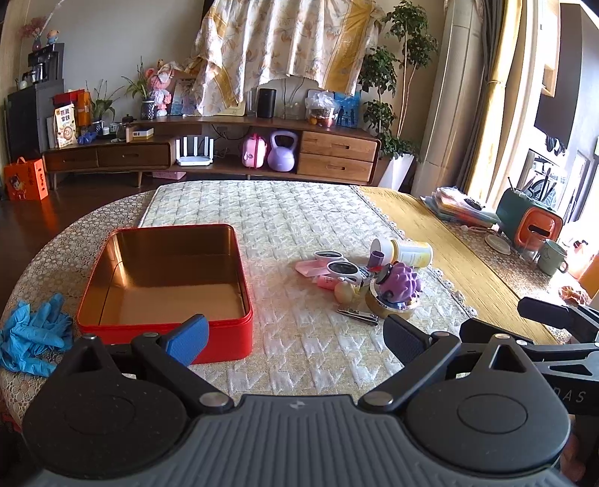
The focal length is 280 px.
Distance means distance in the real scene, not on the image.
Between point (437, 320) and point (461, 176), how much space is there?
1.71 m

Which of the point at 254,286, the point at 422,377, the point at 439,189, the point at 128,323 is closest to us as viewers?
the point at 422,377

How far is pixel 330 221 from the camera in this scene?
1.882ft

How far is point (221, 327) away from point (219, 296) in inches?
4.47

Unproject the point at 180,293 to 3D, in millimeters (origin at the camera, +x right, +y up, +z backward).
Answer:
(-153, -57, -345)

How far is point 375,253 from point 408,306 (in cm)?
10.9

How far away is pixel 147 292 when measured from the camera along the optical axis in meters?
0.34

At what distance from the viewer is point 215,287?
363mm

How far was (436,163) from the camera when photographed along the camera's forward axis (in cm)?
175.4

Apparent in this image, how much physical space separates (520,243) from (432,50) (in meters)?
1.60

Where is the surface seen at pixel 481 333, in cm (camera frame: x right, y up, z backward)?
(11.4, -5.2, -14.1)

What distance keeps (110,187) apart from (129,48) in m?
1.08

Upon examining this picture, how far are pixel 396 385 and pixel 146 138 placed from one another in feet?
6.52

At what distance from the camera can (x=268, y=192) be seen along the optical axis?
658mm

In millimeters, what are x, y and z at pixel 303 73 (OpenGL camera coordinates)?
(48, 1156, -1580)

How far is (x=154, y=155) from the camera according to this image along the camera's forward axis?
62.89 inches

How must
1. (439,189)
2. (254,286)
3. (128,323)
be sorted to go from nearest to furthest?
(128,323) < (254,286) < (439,189)

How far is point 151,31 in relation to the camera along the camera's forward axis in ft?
4.41

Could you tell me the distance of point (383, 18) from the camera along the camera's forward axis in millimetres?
1340

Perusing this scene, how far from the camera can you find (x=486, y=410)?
0.146ft

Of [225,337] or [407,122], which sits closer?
[225,337]

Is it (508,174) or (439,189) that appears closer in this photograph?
(439,189)

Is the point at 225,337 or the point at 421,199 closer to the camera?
the point at 225,337
